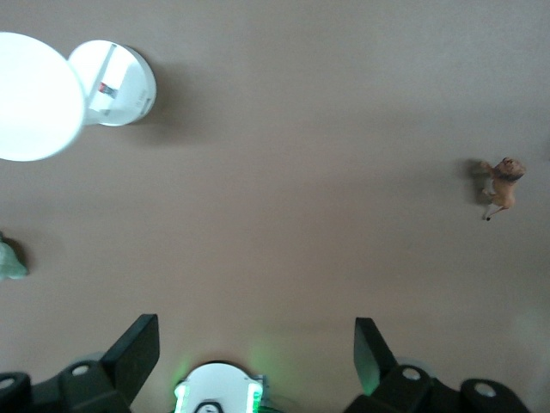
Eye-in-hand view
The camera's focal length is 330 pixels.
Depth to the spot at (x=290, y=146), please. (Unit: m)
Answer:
0.551 m.
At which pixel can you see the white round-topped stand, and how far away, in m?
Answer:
(x=31, y=94), 0.311 m
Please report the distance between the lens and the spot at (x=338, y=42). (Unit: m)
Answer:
0.497 m.
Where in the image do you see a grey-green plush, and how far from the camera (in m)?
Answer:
(x=9, y=262), 0.590 m
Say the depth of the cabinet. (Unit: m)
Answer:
Cabinet not visible.
